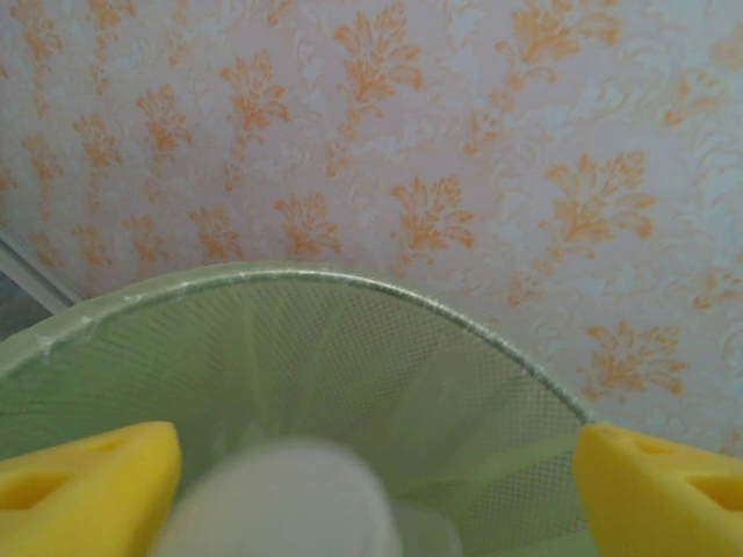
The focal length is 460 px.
**What's the distance from the claw tips to the bin at column 348, row 284?**
4.5 inches

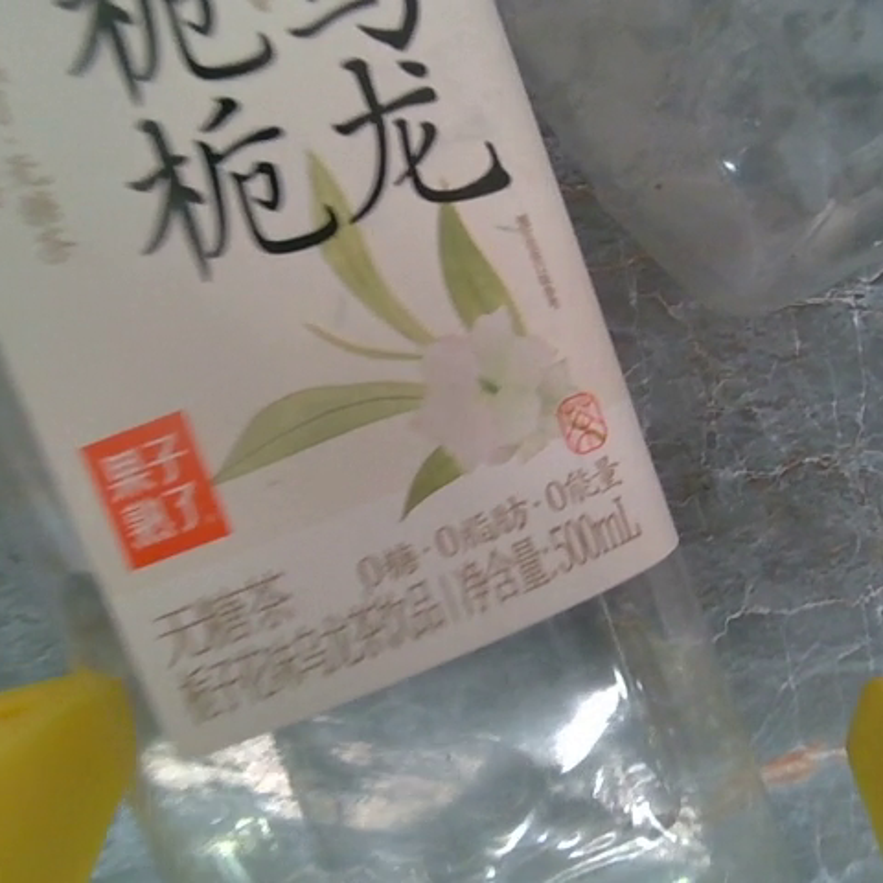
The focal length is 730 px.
**What's the distance from the claw tips to the white label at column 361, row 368?**
2.0 inches

